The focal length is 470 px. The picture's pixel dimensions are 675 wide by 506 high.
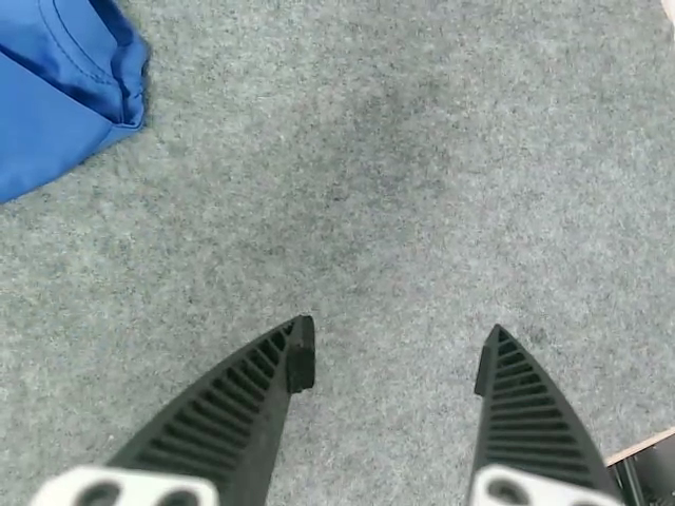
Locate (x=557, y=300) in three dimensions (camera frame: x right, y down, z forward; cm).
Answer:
(15.3, 3.5, 34.8)

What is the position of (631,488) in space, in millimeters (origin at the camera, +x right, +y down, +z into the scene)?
(589, 488, 985)

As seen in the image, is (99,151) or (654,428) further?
(654,428)

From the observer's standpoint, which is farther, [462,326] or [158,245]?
[462,326]

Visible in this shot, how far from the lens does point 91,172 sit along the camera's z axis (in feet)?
0.925

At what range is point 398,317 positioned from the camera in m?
0.318

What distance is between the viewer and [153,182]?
28.9cm

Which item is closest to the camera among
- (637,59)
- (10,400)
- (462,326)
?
(10,400)

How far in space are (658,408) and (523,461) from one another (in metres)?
0.358

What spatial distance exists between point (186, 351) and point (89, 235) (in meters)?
0.088

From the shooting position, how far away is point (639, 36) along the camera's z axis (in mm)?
378

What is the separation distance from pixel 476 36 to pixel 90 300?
313 mm

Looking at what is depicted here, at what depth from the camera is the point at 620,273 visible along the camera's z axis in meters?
0.362

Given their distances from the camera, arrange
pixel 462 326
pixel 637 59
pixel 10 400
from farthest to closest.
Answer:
pixel 637 59 → pixel 462 326 → pixel 10 400

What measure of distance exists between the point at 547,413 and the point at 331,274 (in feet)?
0.740

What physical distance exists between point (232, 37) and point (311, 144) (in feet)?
0.276

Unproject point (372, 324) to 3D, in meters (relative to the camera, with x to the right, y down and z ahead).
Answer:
(0.017, 0.047, 0.314)

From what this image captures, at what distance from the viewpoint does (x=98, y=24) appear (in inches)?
11.21

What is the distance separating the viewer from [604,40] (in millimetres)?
371

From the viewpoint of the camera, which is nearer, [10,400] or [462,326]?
[10,400]

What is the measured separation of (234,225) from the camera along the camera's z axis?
298 millimetres

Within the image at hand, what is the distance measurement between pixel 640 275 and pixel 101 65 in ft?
1.314

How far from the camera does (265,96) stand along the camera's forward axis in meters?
0.307
